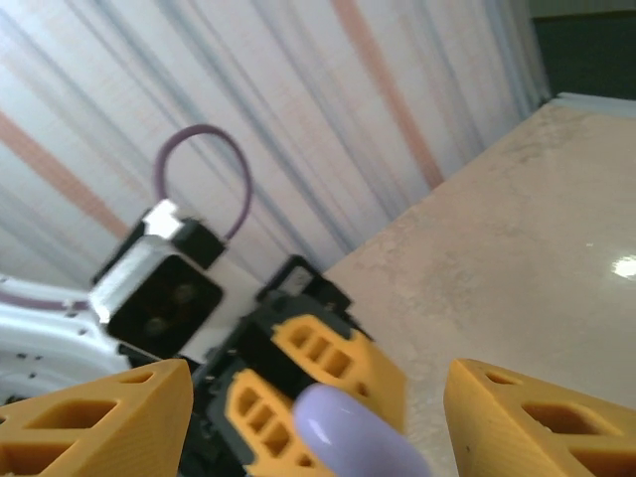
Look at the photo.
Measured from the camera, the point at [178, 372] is 8.7 cm away.
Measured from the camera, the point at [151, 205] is 67.4 cm away.
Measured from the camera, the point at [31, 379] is 38.3 cm away.
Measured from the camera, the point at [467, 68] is 72.3 cm away.
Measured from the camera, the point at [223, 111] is 64.2 cm away.
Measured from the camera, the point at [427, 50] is 69.0 cm away.
